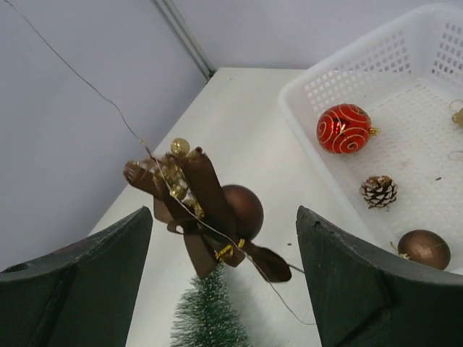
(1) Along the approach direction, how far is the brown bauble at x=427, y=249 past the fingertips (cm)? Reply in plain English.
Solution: The approach-axis offset between the TCP and the brown bauble at x=427, y=249 is 4.8 cm.
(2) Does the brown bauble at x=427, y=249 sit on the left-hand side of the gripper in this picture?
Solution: no
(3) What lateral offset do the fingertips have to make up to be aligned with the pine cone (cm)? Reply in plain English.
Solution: The arm's lateral step to align the jaws with the pine cone is 18.9 cm right.
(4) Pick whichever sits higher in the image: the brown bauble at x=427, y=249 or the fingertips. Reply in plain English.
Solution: In the image, the fingertips appear higher than the brown bauble at x=427, y=249.
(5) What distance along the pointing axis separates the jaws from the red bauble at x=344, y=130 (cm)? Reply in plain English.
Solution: The red bauble at x=344, y=130 lies ahead of the gripper tips, along the gripper axis, by 22.3 cm.
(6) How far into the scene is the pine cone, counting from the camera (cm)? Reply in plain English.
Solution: Seen from the camera, the pine cone lies at a depth of 35.4 cm.
